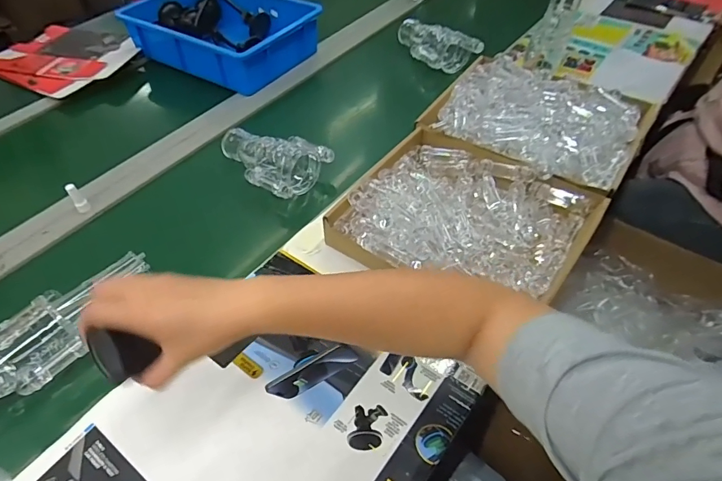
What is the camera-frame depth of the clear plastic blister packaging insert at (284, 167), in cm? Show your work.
Edge pixels: (221, 143), (319, 177)
Actual span across the view ≈ 17.9 cm
Span in the image = √((319 - 221)² + (177 - 143)²) = 104 px
Focal length ≈ 420 px
Distance from the camera = focal length × actual span / span in the image = 420 × 17.9 / 104 = 72.3 cm
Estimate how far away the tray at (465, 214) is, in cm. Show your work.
Edge pixels: (359, 182), (572, 266)
Actual span across the view ≈ 32.5 cm
Span in the image = √((572 - 359)² + (266 - 182)²) = 229 px
Distance from the camera = focal length × actual span / span in the image = 420 × 32.5 / 229 = 59.6 cm
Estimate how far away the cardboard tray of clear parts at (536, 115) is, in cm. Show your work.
Edge pixels: (452, 88), (632, 151)
Actual span across the view ≈ 32.5 cm
Span in the image = √((632 - 452)² + (151 - 88)²) = 191 px
Distance from the camera = focal length × actual span / span in the image = 420 × 32.5 / 191 = 71.5 cm
